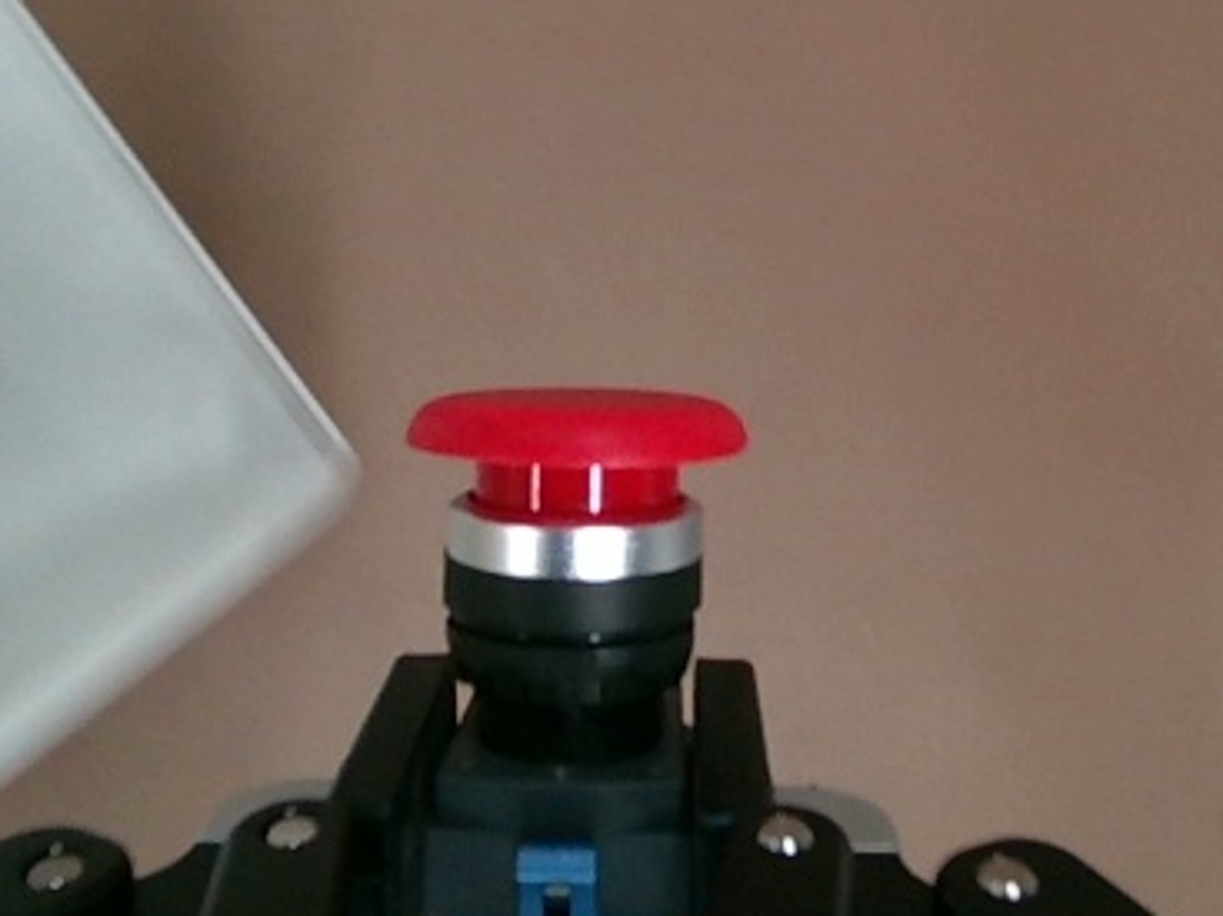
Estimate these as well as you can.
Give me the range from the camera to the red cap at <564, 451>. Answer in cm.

13.8 centimeters

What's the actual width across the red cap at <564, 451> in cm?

1.4 centimeters

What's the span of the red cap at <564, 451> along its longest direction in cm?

3.2 centimeters

